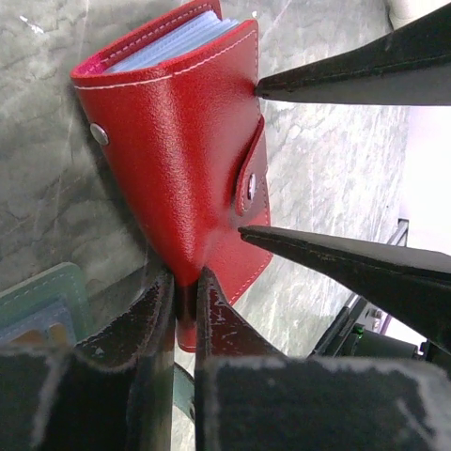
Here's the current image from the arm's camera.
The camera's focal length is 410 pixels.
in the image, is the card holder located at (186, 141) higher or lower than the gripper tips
higher
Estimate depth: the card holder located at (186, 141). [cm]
11cm
